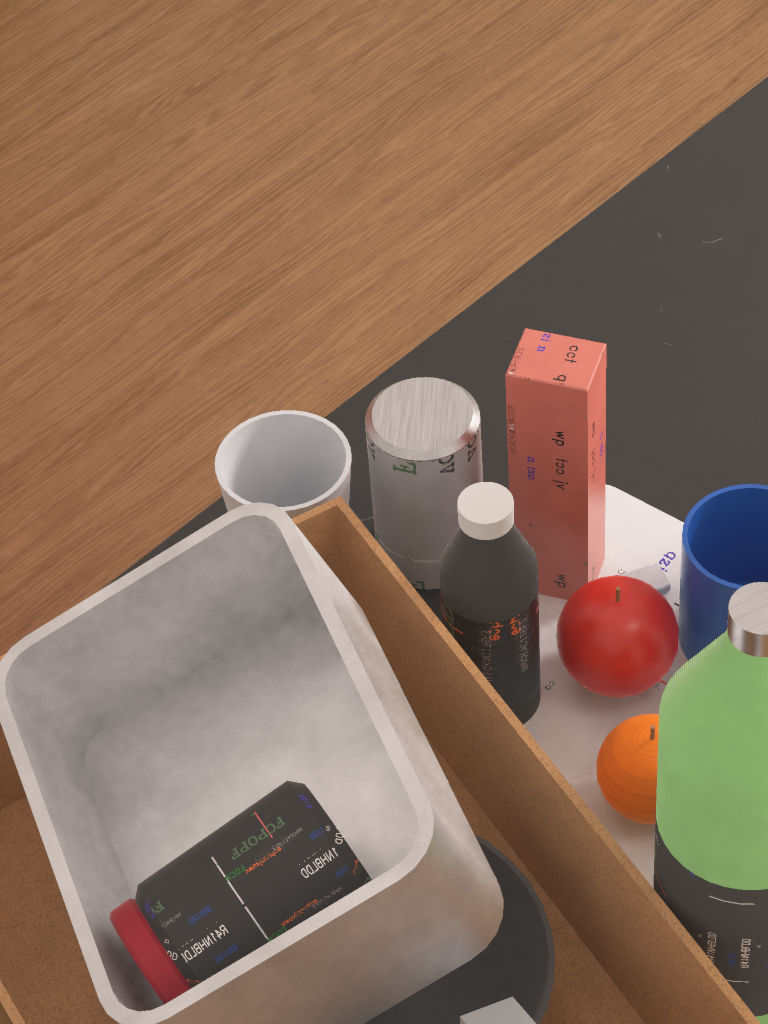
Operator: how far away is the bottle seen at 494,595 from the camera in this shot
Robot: 1.44 m.
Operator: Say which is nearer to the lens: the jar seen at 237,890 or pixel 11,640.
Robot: The jar seen at 237,890.
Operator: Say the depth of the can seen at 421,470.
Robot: 1.52 m.
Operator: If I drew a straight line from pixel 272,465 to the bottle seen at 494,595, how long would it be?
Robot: 0.20 m.
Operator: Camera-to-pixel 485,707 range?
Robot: 1.41 m.
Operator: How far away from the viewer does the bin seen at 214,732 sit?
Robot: 1.43 m.
